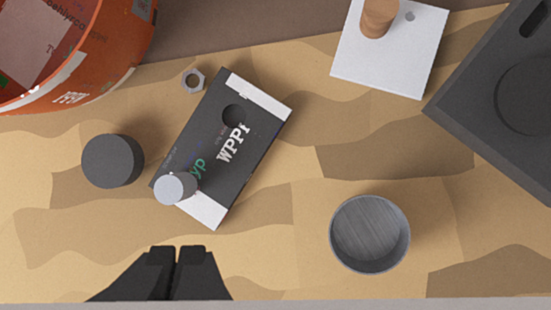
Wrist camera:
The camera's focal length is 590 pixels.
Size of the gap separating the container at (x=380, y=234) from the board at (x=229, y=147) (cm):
6
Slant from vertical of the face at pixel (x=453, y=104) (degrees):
90
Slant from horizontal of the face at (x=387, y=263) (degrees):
86
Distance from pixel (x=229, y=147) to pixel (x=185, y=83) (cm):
6
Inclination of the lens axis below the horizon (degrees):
85
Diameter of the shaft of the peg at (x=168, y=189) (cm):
2
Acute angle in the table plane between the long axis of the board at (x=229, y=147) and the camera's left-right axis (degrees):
57
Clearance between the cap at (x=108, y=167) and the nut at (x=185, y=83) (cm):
5
